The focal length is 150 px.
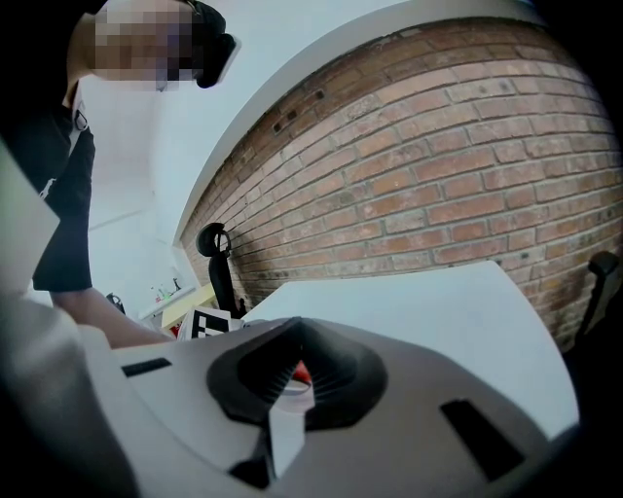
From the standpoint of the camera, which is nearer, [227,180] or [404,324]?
[404,324]

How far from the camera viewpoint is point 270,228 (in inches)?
25.05

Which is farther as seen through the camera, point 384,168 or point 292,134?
point 292,134

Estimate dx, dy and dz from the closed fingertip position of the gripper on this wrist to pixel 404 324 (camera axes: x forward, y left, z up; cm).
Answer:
(14.0, -19.6, -9.9)

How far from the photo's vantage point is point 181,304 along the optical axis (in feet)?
3.128

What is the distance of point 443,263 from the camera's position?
0.329m

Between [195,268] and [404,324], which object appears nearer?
[404,324]

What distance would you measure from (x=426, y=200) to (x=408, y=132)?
18.0 cm

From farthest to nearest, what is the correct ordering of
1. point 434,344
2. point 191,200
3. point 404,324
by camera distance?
point 191,200 > point 404,324 > point 434,344

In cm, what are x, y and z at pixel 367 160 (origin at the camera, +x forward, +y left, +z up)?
(35.2, -15.7, 24.2)

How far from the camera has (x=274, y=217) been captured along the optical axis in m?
0.602

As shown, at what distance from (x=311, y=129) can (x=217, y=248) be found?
0.673 meters

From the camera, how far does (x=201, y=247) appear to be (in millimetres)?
571

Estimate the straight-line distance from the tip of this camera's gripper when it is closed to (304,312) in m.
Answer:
0.352

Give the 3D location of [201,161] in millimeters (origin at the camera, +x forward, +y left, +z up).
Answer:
(531, 498, 400)

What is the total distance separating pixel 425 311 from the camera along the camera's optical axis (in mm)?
246

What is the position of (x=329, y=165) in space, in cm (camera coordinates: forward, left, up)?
(41.2, -5.9, 25.2)

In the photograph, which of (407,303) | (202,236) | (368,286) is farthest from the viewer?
(202,236)

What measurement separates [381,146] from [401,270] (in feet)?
1.182

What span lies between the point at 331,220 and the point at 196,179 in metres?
0.718

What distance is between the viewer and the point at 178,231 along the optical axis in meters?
1.225

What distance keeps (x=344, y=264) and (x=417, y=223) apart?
265 millimetres

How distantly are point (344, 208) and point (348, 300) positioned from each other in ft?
0.901

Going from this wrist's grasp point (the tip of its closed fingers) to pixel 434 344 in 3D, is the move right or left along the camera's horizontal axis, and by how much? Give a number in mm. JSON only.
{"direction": "right", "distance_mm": 214}

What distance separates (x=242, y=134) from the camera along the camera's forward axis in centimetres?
46.5

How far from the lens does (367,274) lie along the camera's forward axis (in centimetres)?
47.1

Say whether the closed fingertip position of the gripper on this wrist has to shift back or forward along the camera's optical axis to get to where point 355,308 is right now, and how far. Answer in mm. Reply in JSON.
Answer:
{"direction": "forward", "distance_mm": 253}
